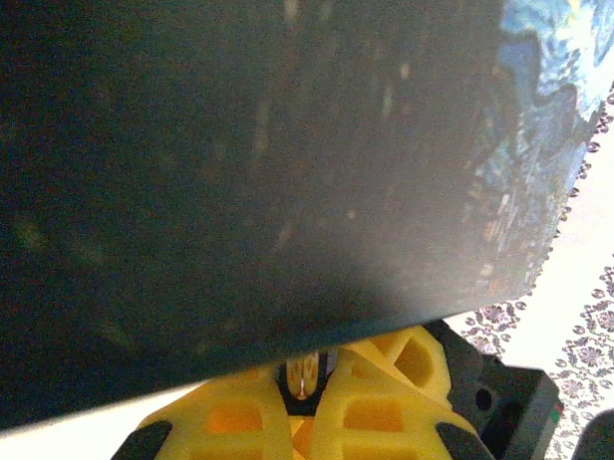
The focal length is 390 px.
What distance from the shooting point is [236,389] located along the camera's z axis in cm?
7.3

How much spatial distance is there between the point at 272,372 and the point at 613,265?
591 millimetres

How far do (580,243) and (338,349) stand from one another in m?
0.57

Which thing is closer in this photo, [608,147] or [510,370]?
[510,370]

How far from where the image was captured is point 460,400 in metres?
0.11

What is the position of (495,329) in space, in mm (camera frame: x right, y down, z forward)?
(294, 155, 611)

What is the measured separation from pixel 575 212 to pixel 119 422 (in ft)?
1.91

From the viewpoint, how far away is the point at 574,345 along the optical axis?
1.812 ft

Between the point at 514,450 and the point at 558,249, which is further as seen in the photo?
the point at 558,249

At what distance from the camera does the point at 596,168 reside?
504 millimetres

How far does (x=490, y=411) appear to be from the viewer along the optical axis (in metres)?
0.11

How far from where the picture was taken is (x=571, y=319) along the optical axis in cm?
54.9

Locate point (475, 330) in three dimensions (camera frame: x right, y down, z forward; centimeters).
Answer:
(27.1, 16.1, 62.9)

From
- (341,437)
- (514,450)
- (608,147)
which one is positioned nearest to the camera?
(341,437)

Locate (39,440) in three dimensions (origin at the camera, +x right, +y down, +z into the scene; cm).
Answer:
(-8.0, 6.3, 11.3)

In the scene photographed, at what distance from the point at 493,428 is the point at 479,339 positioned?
0.57 meters

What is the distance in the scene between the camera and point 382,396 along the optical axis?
0.07 metres

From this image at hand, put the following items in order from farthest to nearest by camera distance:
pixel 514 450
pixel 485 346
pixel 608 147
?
pixel 485 346 > pixel 608 147 > pixel 514 450

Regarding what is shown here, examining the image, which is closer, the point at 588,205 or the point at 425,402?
the point at 425,402

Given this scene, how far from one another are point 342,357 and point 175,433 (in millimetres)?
40

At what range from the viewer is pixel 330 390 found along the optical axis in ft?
0.24

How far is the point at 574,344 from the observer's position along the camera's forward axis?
55.2 cm
